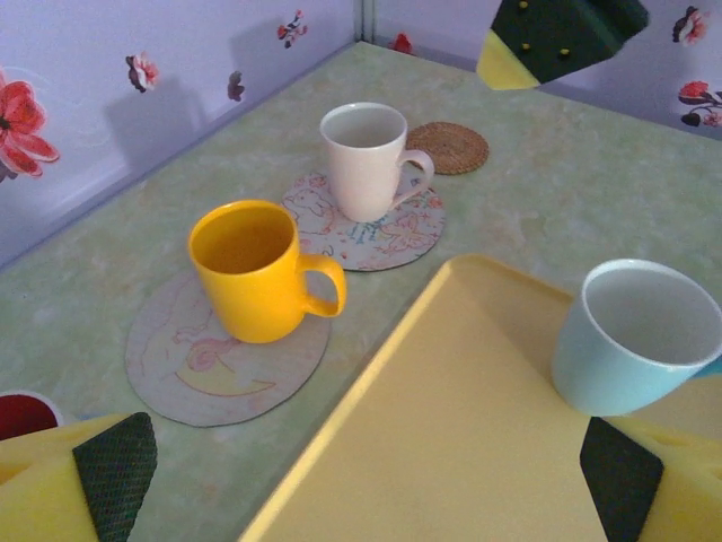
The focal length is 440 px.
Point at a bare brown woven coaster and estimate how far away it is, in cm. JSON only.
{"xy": [457, 149], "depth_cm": 55.7}
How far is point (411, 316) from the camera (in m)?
0.39
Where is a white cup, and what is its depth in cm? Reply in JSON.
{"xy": [364, 134], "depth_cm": 45.7}
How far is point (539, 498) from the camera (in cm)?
29.9
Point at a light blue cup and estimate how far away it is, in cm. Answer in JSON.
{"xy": [640, 333], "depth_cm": 31.8}
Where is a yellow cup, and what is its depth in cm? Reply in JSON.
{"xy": [244, 247], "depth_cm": 37.5}
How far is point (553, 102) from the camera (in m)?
0.64
